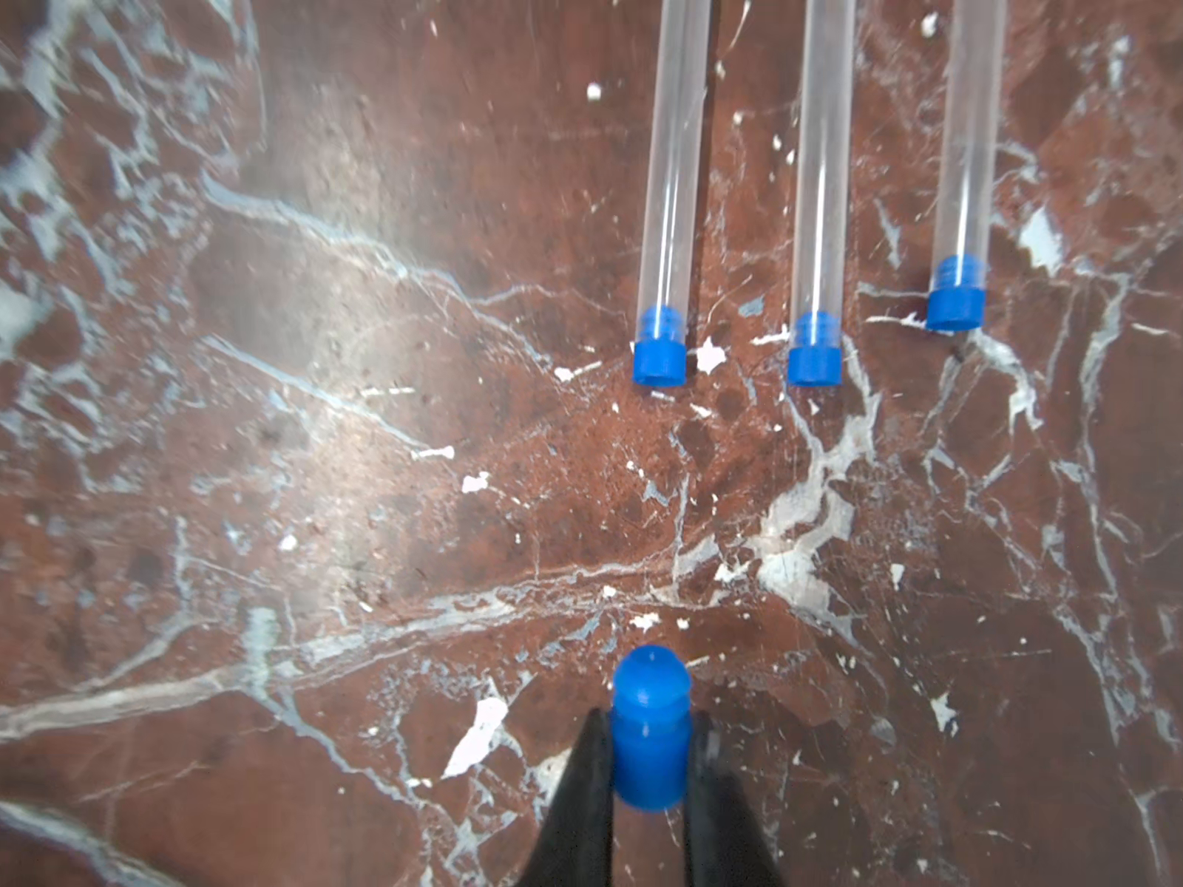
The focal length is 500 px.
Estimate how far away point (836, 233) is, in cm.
15.4
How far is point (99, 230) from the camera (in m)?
0.14
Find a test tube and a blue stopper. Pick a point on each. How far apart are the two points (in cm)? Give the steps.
Test tube: pixel (978, 90), depth ≈ 16.6 cm
Blue stopper: pixel (648, 704), depth ≈ 8.6 cm
Gap in the image plane ≈ 18.8 cm
Depth gap = 16.6 - 8.6 = 8.0 cm
Straight-line distance = √(gap in the image plane² + depth gap²) = √(18.8² + 8.0²) = 20.4 cm
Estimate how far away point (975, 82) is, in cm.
16.6
